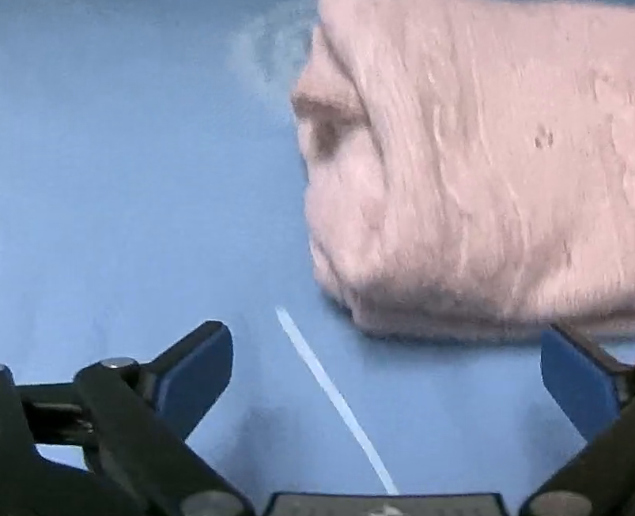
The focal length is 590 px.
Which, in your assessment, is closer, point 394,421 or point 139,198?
point 394,421

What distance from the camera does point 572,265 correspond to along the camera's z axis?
18.4 cm

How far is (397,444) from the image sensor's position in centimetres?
18.7

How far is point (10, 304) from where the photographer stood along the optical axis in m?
0.222

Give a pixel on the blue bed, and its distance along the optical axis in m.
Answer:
(72,92), 0.322 m

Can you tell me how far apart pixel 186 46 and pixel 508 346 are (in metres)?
0.265

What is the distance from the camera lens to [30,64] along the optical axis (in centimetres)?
34.5

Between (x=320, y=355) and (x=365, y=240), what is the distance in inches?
2.07

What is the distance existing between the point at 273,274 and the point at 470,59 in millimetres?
119

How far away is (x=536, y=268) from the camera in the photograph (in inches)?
7.14

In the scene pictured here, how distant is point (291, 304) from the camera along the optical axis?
0.223m

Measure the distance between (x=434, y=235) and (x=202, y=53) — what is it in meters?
0.234

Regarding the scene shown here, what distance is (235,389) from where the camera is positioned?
0.201m

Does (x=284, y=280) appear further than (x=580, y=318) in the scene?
Yes

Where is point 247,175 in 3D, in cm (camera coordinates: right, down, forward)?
(-3.3, -3.8, 27.2)

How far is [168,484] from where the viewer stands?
2.77 inches

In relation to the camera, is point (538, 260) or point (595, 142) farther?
point (595, 142)

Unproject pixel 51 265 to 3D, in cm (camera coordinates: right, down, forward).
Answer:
(-11.5, 0.5, 23.7)
